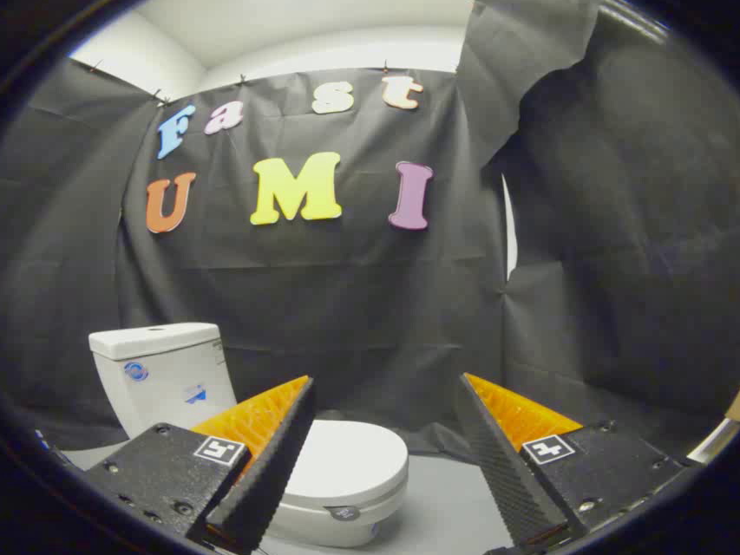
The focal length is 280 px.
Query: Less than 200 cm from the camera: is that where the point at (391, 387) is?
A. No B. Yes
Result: B
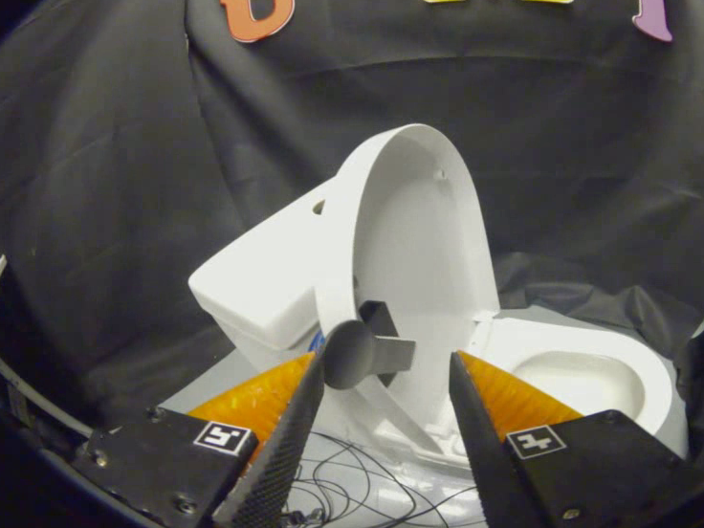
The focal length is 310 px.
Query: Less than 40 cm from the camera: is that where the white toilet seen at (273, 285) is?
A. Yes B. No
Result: A
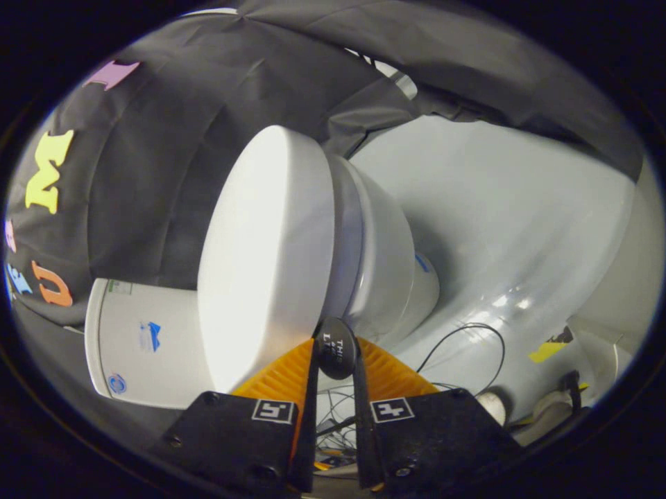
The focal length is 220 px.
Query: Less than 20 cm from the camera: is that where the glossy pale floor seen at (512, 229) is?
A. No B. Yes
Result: A
